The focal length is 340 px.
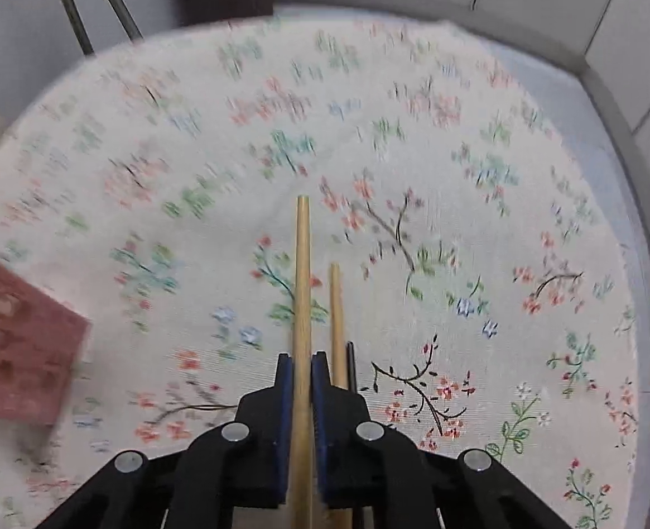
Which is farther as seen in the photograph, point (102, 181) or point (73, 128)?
point (73, 128)

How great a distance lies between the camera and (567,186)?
0.21 metres

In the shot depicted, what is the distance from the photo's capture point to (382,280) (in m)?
0.18

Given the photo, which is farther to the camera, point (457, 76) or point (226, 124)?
point (457, 76)

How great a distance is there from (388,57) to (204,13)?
2.435 ft

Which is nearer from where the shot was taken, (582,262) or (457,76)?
(582,262)

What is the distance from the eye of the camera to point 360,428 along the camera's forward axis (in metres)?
0.08

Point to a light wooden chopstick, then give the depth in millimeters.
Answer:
[303,258], 160 millimeters

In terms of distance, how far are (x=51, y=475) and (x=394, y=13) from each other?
1.19 meters

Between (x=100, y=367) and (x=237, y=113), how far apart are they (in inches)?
7.26

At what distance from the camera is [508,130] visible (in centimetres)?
22.3

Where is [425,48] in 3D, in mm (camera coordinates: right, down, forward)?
(92, -191, 253)

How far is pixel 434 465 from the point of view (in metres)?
0.07

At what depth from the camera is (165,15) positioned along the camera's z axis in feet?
2.15

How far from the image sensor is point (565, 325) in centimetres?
16.5

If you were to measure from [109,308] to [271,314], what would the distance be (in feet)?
0.31

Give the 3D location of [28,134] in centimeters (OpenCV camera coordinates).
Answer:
(-29.9, -13.9, 23.4)

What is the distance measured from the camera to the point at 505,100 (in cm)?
24.0
